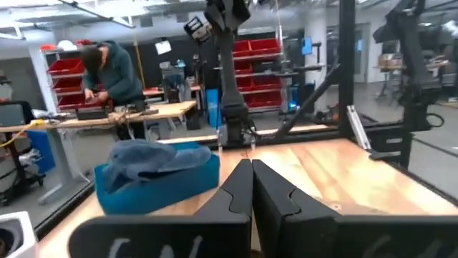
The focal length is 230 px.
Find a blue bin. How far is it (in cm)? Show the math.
Position in the image: (150, 196)
Opposite edges: (96, 191), (218, 180)
Size in the image = √((218 − 96)² + (191 − 180)²) = 122 px
True size ≈ 25.4 cm
Depth = focal length × true size ÷ size in the image = 230 × 25.4 ÷ 122 = 47.9 cm
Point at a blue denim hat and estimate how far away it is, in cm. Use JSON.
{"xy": [142, 158], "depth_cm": 45.7}
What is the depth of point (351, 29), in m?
0.678
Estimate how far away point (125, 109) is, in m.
2.342
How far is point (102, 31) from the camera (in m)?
4.972
